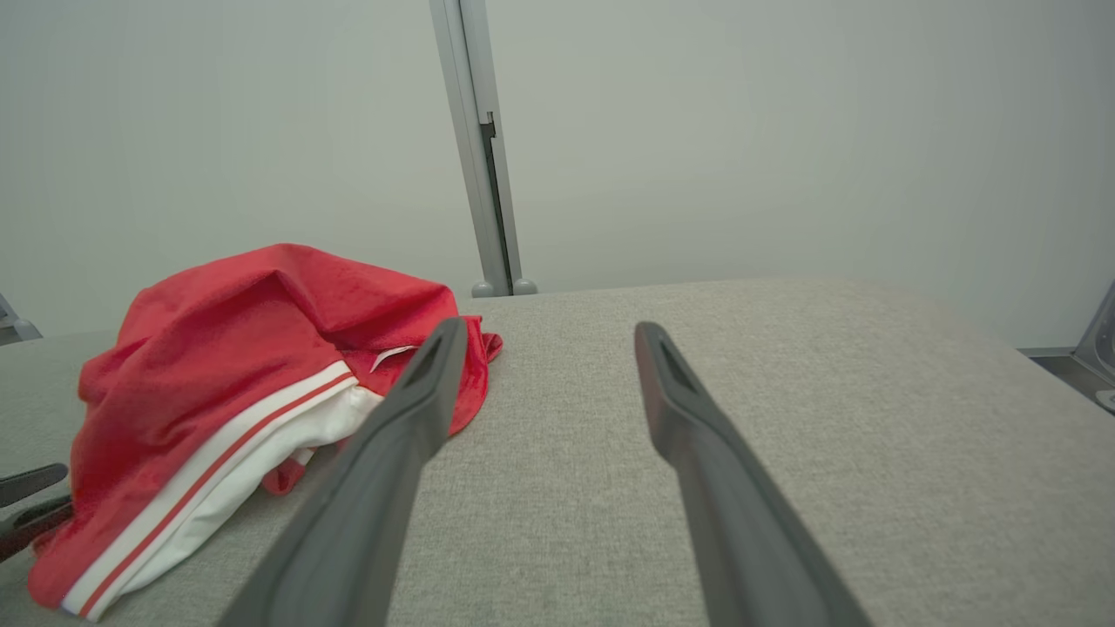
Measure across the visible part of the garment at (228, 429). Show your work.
True span ≈ 11.8 cm
Endpoints: (126, 315), (285, 493)
Apparent span = sqrt((285 - 126)^2 + (493 - 315)^2) = 239 px
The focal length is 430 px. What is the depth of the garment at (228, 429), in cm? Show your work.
Distance = focal length * true span / apparent span = 430 * 11.8 / 239 = 21.2 cm
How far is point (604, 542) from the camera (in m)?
0.183
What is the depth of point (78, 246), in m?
0.711
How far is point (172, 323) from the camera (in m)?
0.181
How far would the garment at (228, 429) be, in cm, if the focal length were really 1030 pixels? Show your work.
Distance = focal length * true span / apparent span = 1030 * 11.8 / 239 = 50.9 cm
